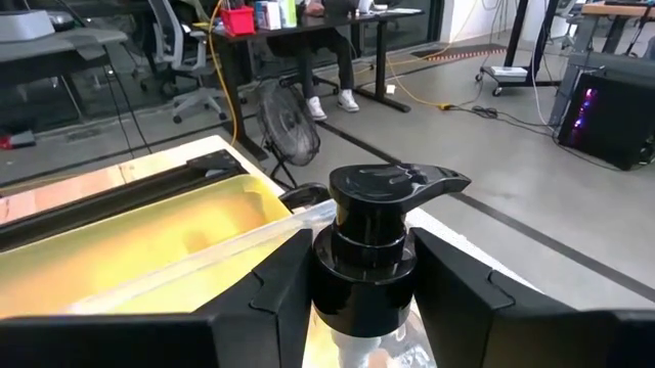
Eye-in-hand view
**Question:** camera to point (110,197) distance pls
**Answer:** ~412 millimeters

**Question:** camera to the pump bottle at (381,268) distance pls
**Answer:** ~89 millimeters

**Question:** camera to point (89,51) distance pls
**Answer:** ~680 millimeters

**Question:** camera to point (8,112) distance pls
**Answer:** ~2632 millimeters

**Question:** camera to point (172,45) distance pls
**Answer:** ~2565 millimeters

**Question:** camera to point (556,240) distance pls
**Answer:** ~1532 millimeters

